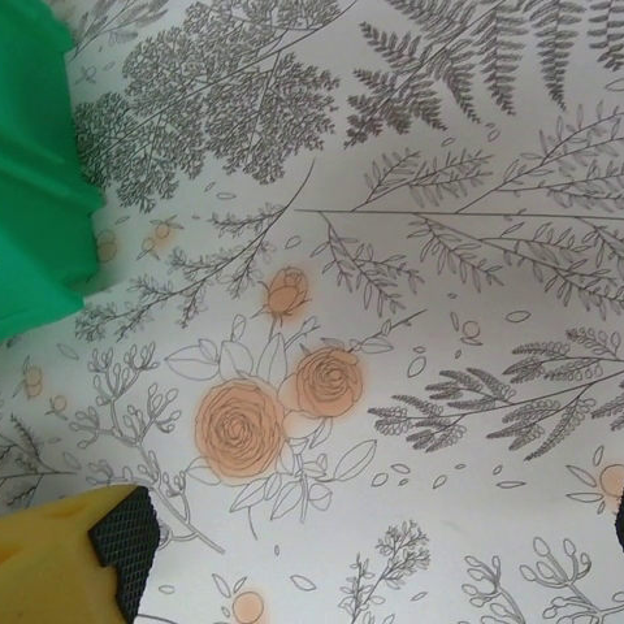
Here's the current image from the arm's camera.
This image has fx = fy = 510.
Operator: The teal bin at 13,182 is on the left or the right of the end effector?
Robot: My answer: left.
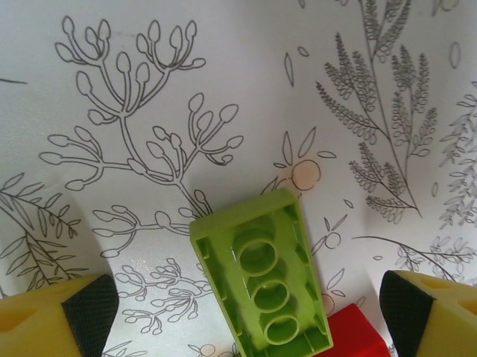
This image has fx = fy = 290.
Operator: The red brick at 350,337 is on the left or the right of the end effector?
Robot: My answer: right.
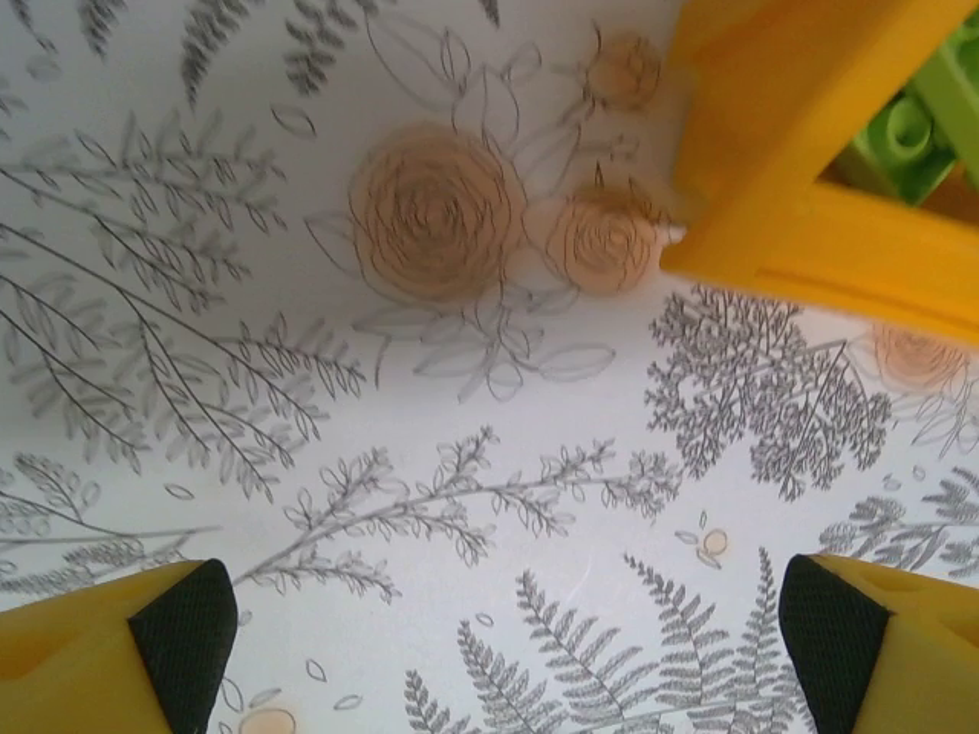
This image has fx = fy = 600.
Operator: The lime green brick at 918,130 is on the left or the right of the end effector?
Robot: My answer: right.
